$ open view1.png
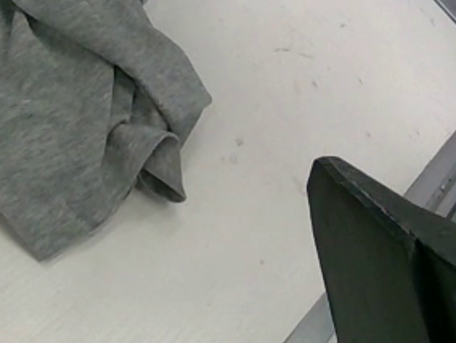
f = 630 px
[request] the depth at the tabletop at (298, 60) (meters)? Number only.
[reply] 0.499
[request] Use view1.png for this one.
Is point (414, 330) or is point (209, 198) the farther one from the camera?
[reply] point (209, 198)
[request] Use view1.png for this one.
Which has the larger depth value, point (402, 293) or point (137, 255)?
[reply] point (137, 255)
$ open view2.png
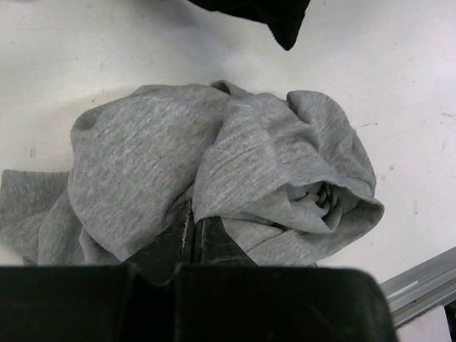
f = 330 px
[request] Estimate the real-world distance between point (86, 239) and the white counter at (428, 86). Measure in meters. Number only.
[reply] 0.382
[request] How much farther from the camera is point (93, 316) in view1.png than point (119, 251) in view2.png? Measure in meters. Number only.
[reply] 0.166
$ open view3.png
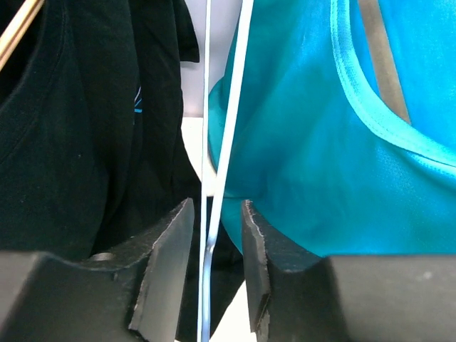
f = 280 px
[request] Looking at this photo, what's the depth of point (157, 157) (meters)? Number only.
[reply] 0.392
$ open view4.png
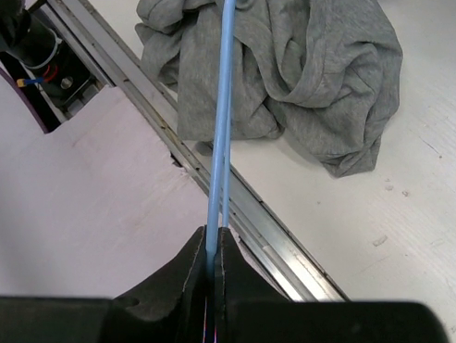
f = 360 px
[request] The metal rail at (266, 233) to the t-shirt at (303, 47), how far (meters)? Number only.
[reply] 0.184
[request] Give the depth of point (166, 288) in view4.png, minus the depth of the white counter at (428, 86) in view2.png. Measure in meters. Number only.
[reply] -0.293
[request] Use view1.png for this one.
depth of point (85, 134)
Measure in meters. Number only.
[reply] 0.323
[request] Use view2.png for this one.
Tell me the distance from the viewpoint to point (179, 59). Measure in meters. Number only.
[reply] 0.275
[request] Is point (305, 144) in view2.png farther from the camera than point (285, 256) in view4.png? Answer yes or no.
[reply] no
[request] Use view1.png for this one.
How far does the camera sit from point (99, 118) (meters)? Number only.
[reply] 0.328
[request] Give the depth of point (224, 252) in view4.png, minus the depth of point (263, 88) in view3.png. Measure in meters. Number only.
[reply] -0.203
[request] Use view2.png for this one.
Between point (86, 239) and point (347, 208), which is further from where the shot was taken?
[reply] point (347, 208)
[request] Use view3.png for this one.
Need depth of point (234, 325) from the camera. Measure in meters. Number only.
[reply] 0.415
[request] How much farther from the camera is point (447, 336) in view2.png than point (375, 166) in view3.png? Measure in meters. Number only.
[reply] 0.208
